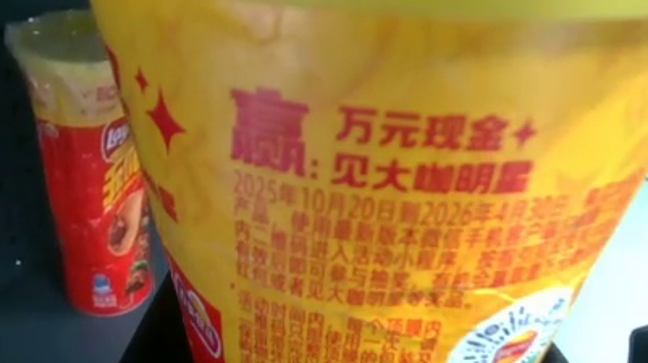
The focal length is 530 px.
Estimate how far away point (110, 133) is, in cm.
28.9
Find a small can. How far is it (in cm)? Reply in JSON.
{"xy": [89, 186], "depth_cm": 30.4}
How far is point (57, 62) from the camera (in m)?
0.257
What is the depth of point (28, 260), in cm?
39.3
